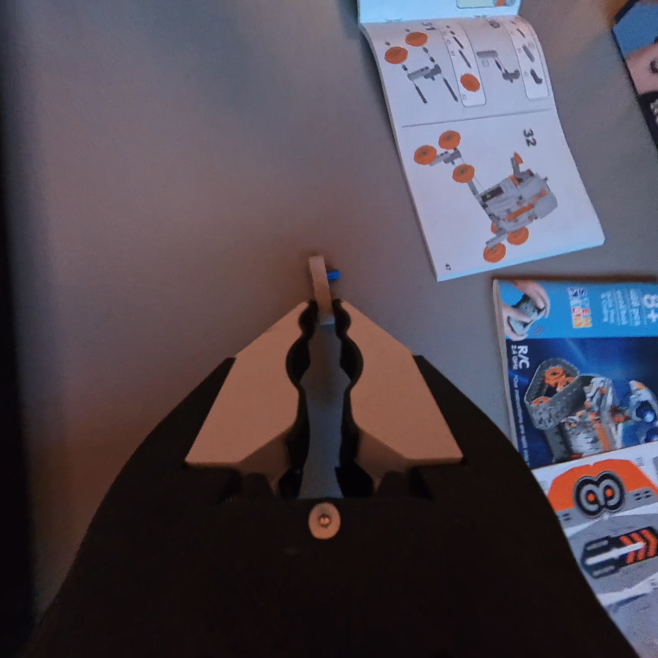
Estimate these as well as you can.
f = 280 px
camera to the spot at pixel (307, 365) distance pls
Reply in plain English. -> From the viewpoint of this photo, the spot at pixel (307, 365) is 0.112 metres away.
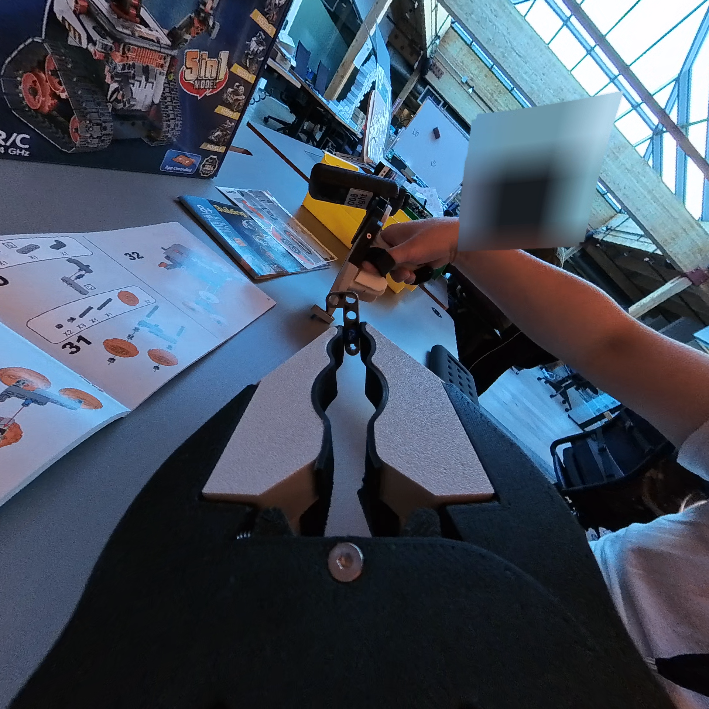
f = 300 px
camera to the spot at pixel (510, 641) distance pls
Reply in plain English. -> From the viewpoint of this photo, the spot at pixel (510, 641) is 0.042 metres away.
